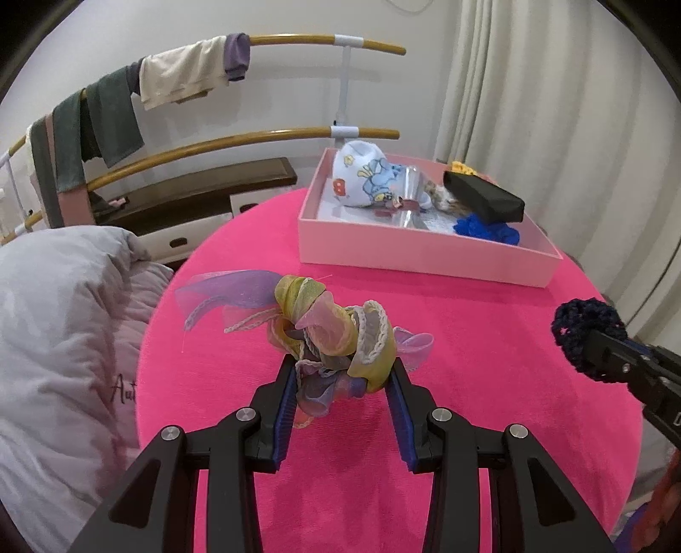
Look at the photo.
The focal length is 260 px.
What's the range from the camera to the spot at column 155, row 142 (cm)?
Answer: approx. 103.8 centimetres
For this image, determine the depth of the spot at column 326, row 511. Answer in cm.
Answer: approx. 13.3 centimetres
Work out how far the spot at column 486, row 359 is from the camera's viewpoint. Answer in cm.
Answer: approx. 21.6 centimetres
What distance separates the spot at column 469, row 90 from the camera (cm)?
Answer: approx. 102.0 centimetres
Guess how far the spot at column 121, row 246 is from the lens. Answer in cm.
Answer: approx. 41.3 centimetres
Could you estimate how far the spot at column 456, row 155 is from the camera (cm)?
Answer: approx. 131.5 centimetres
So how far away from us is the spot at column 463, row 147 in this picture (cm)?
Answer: approx. 124.7 centimetres
